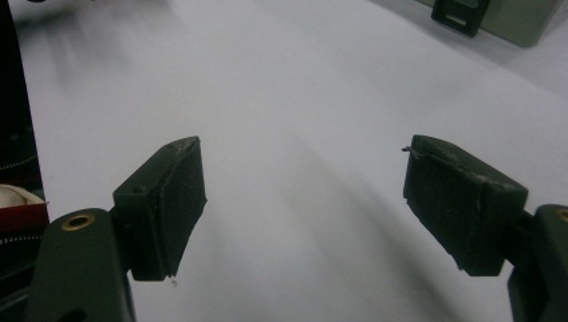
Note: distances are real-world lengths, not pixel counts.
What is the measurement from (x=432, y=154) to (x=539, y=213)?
0.028 m

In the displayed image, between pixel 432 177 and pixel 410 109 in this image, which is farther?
pixel 410 109

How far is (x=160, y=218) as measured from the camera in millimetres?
70

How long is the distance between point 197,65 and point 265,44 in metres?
0.053

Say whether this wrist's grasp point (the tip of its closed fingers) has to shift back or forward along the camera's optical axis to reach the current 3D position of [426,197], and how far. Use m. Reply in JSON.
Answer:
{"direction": "back", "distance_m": 0.024}

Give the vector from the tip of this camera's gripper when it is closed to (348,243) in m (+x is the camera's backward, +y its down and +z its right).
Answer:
(-0.013, 0.029, 0.019)

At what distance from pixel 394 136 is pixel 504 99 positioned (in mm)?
54

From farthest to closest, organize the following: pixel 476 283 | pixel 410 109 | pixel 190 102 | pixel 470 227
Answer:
1. pixel 190 102
2. pixel 410 109
3. pixel 476 283
4. pixel 470 227

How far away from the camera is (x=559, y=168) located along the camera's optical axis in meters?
0.118

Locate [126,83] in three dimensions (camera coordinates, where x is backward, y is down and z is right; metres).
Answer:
(-0.226, -0.060, -0.123)

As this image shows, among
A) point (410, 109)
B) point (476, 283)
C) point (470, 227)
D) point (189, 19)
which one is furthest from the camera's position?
point (189, 19)

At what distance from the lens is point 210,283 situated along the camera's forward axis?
0.133 metres

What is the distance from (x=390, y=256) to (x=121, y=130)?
0.187 meters

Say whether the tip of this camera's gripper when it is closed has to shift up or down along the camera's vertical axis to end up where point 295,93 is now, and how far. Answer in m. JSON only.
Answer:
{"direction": "up", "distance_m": 0.047}

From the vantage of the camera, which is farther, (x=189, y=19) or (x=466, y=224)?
(x=189, y=19)

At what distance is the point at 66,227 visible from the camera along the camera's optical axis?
6.5 centimetres

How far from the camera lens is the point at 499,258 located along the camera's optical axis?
70 mm

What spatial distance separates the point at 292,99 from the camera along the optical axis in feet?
0.566

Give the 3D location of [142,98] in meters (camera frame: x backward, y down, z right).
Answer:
(-0.212, -0.045, -0.103)

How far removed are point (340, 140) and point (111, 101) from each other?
17.9 centimetres

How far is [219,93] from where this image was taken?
7.58 inches

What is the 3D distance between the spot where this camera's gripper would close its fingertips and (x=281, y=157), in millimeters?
45

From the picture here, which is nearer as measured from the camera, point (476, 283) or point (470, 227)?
point (470, 227)

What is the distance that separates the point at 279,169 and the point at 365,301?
0.237 ft

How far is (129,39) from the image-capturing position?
0.258 m

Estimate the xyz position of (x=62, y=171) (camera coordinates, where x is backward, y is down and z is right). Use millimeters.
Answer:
(-199, 7, -152)

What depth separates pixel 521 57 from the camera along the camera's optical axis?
0.147 m
